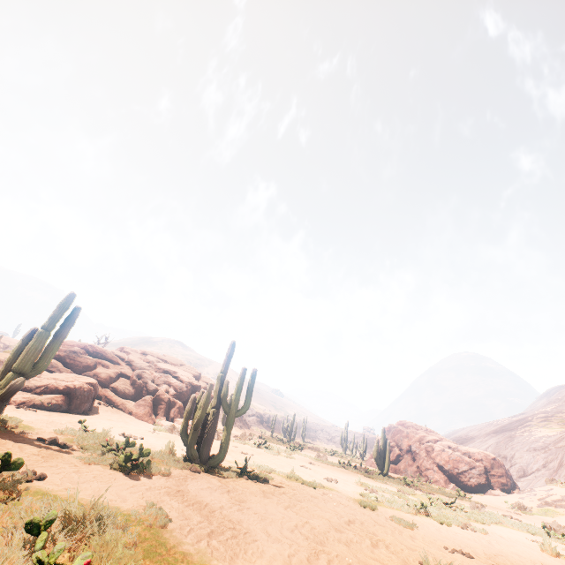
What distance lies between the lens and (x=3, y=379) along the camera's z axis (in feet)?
23.2

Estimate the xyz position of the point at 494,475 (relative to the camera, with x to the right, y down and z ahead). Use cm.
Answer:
(1697, 1542, 2258)

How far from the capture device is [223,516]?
190 inches

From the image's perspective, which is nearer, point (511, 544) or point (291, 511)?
point (291, 511)

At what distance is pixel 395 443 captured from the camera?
1083 inches

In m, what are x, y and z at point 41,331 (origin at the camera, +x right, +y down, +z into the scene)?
(-6.29, 1.28, 7.39)

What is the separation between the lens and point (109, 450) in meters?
7.09

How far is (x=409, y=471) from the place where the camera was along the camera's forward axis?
24672mm

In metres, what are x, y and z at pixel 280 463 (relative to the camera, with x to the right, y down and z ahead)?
(-0.10, 8.28, 12.89)

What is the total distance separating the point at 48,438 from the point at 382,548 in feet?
26.1

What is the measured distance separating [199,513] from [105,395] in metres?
15.2

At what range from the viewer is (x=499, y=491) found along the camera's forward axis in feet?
71.5

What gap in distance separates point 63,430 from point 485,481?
93.8 ft

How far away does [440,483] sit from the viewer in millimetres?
23141

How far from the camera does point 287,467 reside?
1234cm

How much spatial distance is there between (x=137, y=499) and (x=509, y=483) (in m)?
29.8

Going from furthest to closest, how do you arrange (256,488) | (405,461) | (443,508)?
(405,461) → (443,508) → (256,488)

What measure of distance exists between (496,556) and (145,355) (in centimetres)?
2353

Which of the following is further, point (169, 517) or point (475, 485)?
point (475, 485)

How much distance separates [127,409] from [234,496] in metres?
13.5

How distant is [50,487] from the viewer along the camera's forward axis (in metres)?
4.18

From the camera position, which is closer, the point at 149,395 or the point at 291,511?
the point at 291,511

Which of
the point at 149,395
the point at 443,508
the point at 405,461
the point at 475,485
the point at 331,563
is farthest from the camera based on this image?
the point at 405,461
